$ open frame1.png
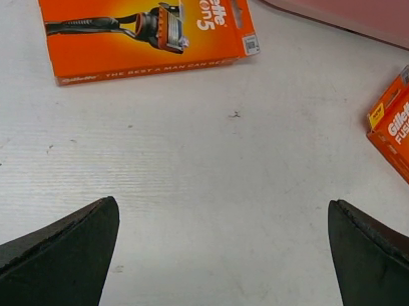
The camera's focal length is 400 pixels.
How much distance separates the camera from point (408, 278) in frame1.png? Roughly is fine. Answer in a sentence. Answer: The camera depth at point (408, 278) in frame1.png is 0.08 m.
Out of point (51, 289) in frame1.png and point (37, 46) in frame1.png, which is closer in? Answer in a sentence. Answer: The nearer to the camera, of point (51, 289) in frame1.png and point (37, 46) in frame1.png, is point (51, 289) in frame1.png.
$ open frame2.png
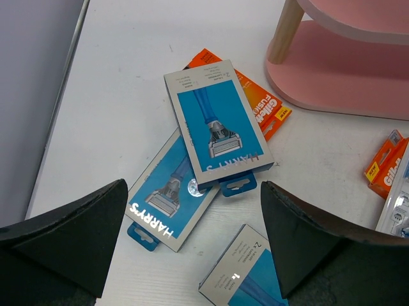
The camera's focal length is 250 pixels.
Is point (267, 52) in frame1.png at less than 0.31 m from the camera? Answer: no
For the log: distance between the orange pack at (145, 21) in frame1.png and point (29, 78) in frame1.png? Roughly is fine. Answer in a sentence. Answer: distance from the orange pack at (145, 21) in frame1.png to point (29, 78) in frame1.png is roughly 0.11 m
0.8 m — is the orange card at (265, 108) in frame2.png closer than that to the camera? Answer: yes
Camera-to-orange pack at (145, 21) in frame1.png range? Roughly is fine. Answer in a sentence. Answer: In camera coordinates, the orange pack at (145, 21) in frame1.png has a depth of 0.37 m.
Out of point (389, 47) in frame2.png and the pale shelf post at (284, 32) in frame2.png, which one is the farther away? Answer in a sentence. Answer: Between point (389, 47) in frame2.png and the pale shelf post at (284, 32) in frame2.png, the one lying at greater depth is point (389, 47) in frame2.png.
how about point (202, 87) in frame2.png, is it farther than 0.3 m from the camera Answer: yes
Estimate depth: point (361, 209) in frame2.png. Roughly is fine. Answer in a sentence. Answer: The z-distance from the camera to point (361, 209) in frame2.png is 0.39 m.
